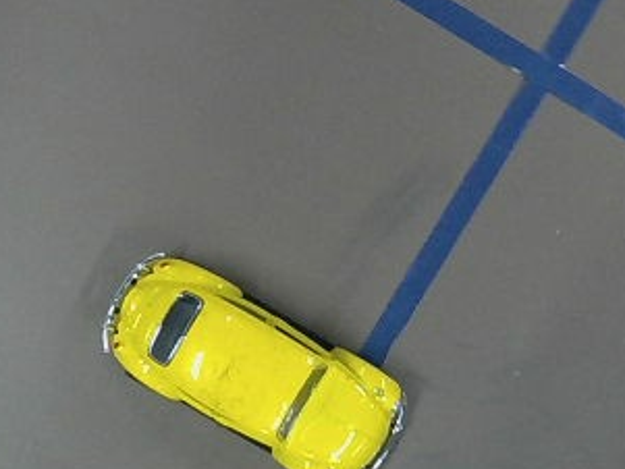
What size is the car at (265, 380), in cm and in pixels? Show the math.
True size ≈ 11.2 cm
Edges: (117, 295), (389, 451)
Size in pixels = sqrt((389 - 117)^2 + (451 - 295)^2) = 314 px
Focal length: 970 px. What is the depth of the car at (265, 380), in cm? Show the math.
Depth = focal length * true size / size in pixels = 970 * 11.2 / 314 = 34.6 cm
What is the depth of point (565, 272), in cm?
36.0
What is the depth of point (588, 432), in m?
0.37
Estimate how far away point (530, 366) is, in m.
0.36
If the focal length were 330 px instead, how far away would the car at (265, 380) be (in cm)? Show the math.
Depth = focal length * true size / size in pixels = 330 * 11.2 / 314 = 11.8 cm
